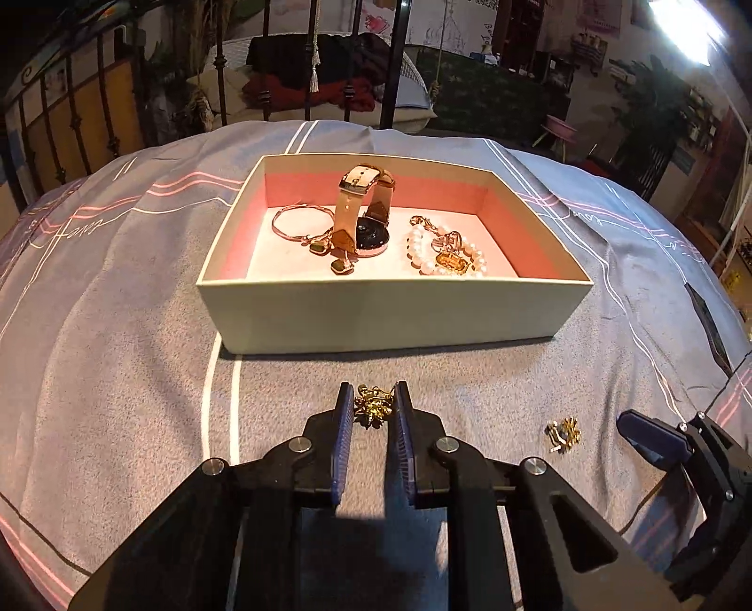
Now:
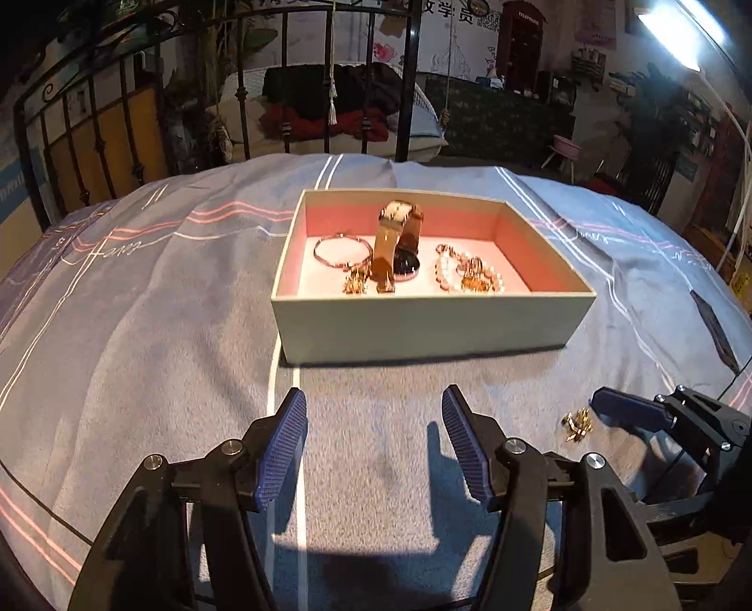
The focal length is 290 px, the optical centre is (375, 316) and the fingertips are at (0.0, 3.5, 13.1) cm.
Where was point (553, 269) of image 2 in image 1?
[543, 248]
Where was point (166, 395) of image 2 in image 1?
[106, 391]
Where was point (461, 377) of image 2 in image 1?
[427, 373]
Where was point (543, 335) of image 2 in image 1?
[528, 326]
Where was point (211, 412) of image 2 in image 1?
[147, 411]
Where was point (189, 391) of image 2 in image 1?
[127, 386]
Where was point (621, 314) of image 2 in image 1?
[616, 304]
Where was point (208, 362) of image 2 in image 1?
[147, 353]
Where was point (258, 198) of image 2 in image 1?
[222, 167]
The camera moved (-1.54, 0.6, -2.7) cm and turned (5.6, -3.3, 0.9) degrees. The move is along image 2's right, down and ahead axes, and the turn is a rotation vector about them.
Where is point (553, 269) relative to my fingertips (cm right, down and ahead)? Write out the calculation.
In image 1: (543, 248)
Lens distortion: too large to triangulate
Depth ≈ 19.2 cm
Right of the camera ≈ 13.8 cm
Down from the camera ≈ -3.7 cm
From the fingertips = (right, down, depth) - fingertips = (13.8, -3.7, 19.2) - (0.0, 3.5, 13.1) = (13.8, -7.2, 6.1) cm
Between the fingers? no
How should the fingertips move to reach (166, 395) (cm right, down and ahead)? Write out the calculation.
In image 1: (106, 391)
Lens distortion: too large to triangulate
Depth ≈ 12.9 cm
Right of the camera ≈ -11.9 cm
Down from the camera ≈ 4.5 cm
From the fingertips = (right, down, depth) - fingertips = (-11.9, 4.5, 12.9) - (0.0, 3.5, 13.1) = (-11.9, 1.0, -0.2) cm
Between the fingers? no
